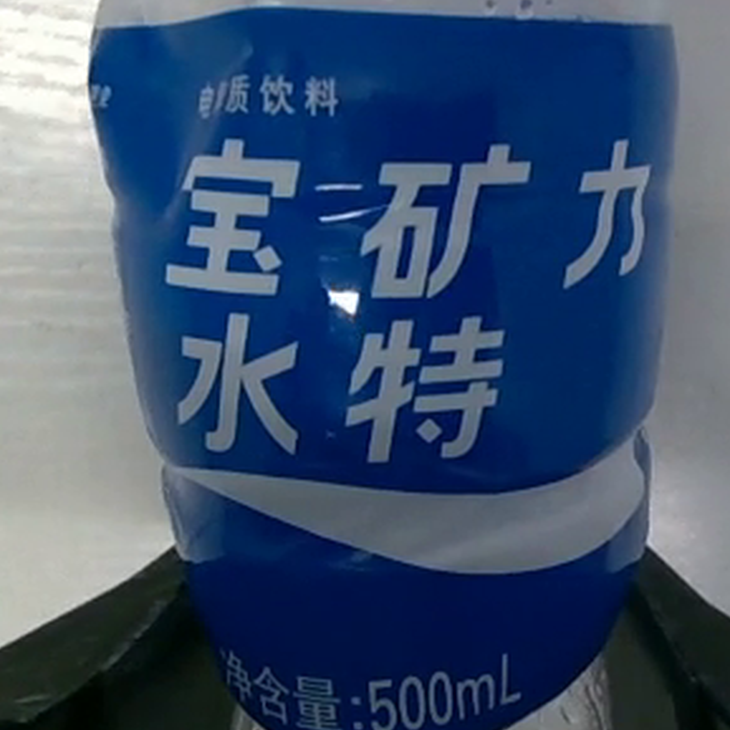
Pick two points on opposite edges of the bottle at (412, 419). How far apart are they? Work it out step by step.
True span: about 5.3 cm
Opposite edges: (147, 419), (642, 419)
Apparent span = 642 - 147 = 495 px
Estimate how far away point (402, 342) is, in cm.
9.2
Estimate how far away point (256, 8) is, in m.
0.087
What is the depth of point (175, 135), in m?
0.089
